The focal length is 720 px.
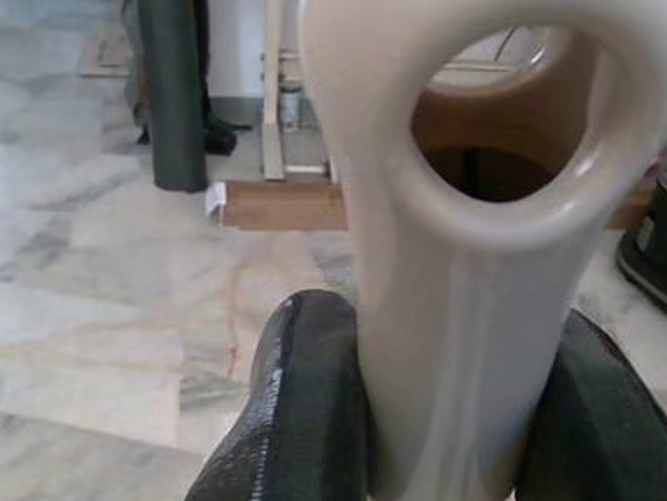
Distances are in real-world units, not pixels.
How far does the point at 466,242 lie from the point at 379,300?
12mm

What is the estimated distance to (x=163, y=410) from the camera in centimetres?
114.0

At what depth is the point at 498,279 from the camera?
0.06 metres

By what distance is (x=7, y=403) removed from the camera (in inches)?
44.74

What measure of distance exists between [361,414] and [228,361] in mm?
1197

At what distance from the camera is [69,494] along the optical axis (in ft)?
3.27

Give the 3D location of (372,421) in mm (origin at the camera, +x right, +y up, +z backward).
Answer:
(4, -19, -79)

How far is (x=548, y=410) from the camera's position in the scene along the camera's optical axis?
0.255 ft

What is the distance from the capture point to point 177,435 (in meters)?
1.10

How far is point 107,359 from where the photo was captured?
1.23m

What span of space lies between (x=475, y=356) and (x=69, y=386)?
121.2 centimetres

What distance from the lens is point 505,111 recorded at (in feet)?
0.21

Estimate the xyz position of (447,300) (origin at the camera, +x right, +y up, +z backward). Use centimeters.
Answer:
(1.0, -0.4, -6.2)

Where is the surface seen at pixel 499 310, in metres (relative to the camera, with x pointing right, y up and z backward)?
(0.015, -0.005, -0.062)

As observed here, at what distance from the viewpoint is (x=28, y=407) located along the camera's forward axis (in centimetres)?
113.1
